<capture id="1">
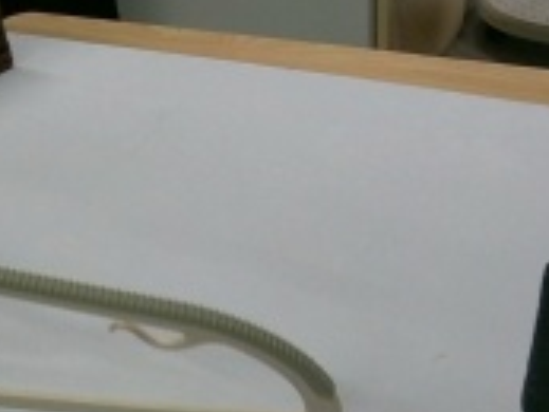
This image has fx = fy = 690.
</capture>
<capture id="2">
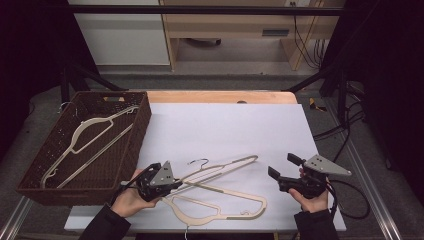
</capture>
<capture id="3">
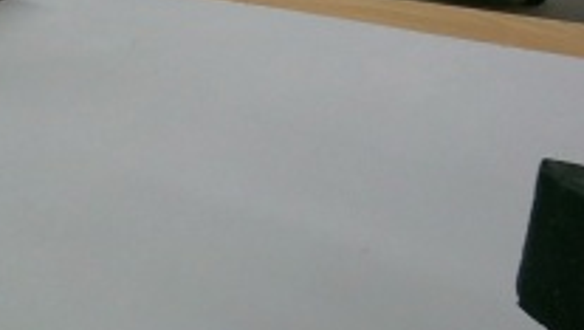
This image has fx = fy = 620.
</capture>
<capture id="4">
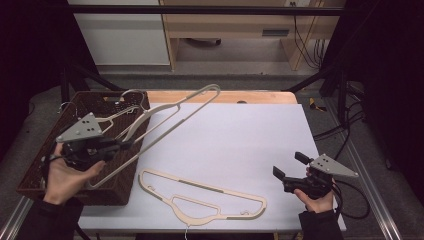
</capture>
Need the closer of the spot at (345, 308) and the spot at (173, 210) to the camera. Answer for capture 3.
spot at (345, 308)
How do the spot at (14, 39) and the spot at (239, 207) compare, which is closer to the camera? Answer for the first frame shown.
spot at (239, 207)
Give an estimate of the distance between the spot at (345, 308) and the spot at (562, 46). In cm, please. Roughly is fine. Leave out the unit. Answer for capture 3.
30
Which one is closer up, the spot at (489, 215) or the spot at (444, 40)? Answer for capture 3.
spot at (489, 215)
